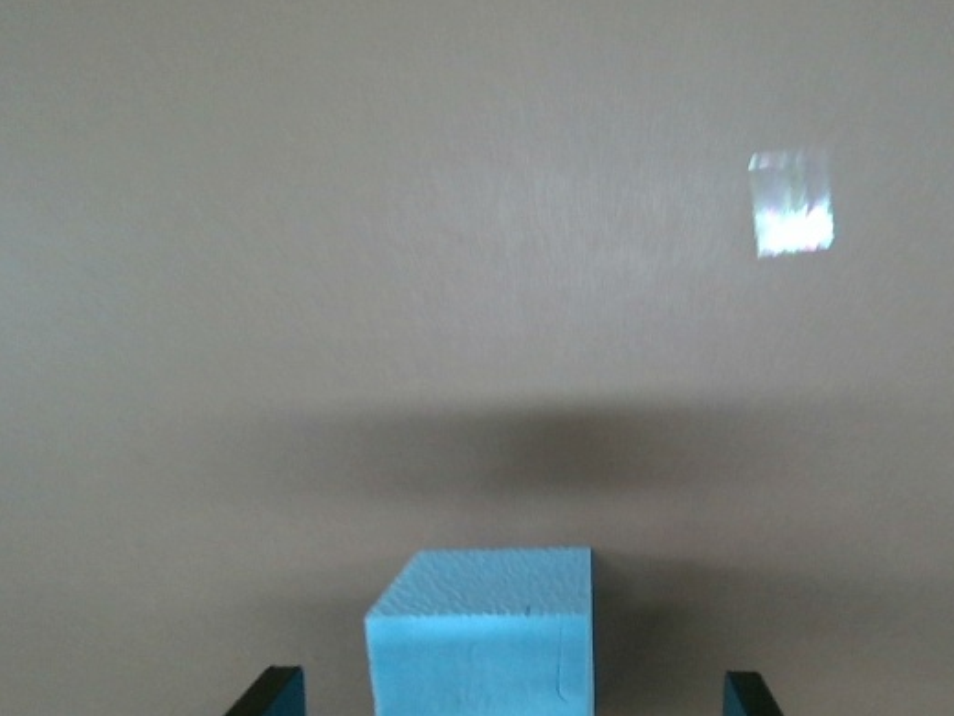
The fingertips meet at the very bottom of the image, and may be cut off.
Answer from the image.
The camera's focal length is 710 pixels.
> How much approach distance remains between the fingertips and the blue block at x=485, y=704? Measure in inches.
1.0 inches.
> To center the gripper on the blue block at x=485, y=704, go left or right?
Left.
